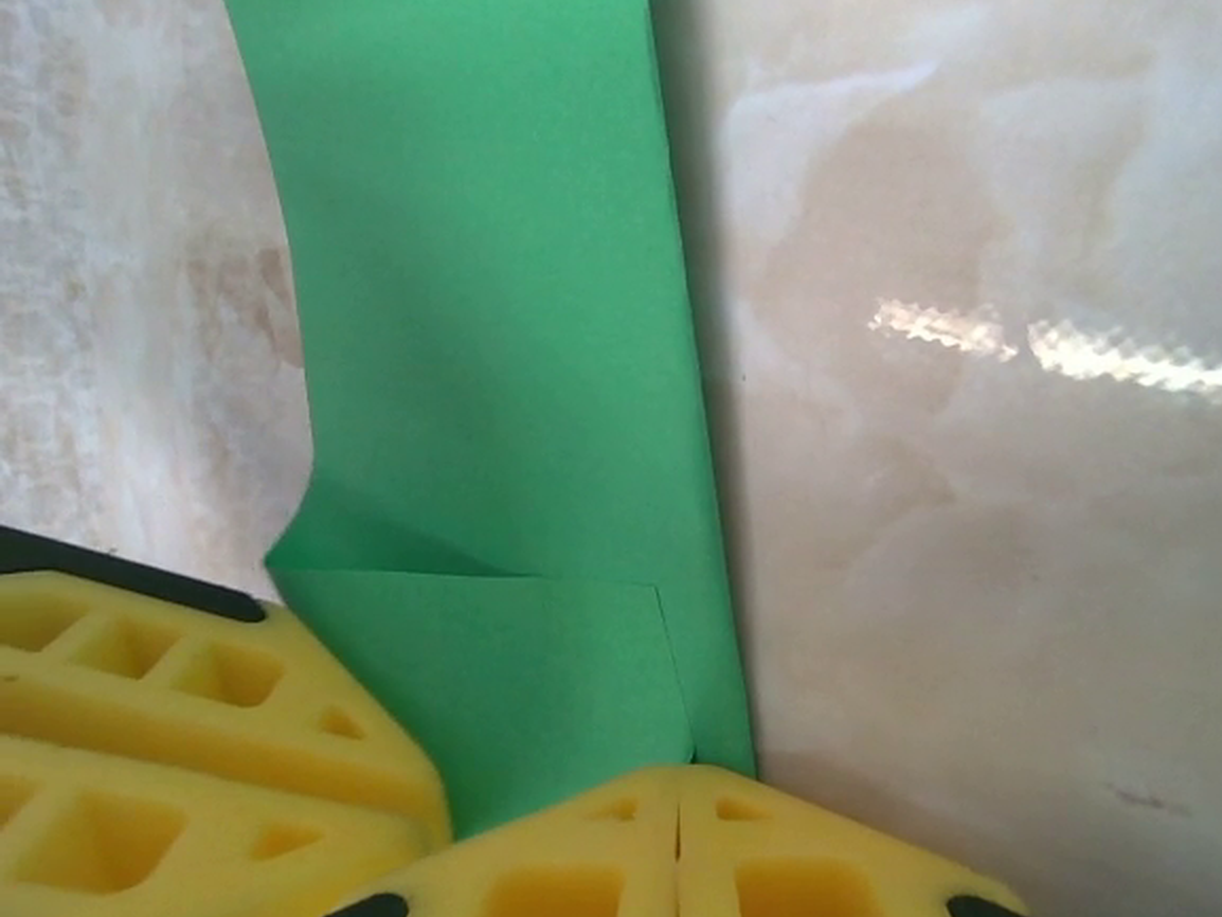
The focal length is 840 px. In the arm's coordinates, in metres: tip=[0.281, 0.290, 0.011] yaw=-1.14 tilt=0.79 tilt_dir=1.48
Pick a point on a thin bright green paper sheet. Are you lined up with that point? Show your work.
Thin bright green paper sheet: at (500, 547)
Where the gripper would land if it went straight down: (697, 799)
Error right in the image ≈ -0.028 m
Error up in the image ≈ 0.027 m
Image right, in the arm's axes = (cos(yaw), sin(yaw)) = (cos(-1.14), sin(-1.14)) = (0.418, -0.909)
Image up, in the arm's axes = (-sin(yaw), cos(yaw)) = (0.909, 0.418)
Move = error right × image right + error up × image up = -0.028 × (0.418, -0.909) + 0.027 × (0.909, 0.418) = (0.013, 0.037) m
New position = tip + move = (0.281, 0.290) + (0.013, 0.037) = (0.294, 0.327) m
Length of the move = √(0.013² + 0.037²) = 0.039 m
Lined up (within 0.02 m)? 0.039 ≥ 0.02, so no
